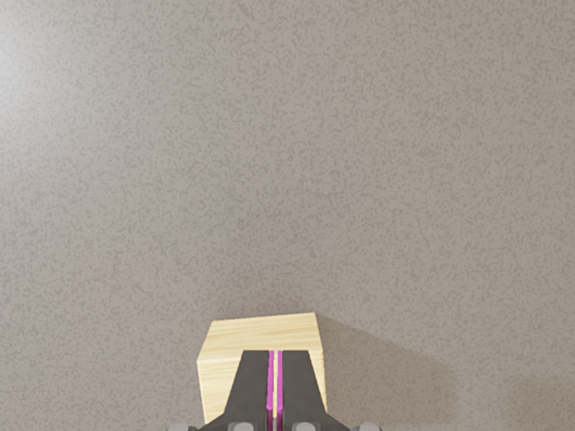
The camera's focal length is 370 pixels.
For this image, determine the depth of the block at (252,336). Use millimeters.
Roughly 178 mm from the viewpoint.

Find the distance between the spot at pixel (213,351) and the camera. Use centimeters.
That's 16.7 cm.

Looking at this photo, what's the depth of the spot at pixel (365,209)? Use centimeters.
Somewhere near 19.0 cm.

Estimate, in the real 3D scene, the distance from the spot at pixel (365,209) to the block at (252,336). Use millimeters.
Just about 85 mm.

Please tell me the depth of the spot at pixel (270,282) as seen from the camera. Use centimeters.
The camera is 19.6 cm from the spot at pixel (270,282).

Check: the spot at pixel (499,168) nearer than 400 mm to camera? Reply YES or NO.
YES

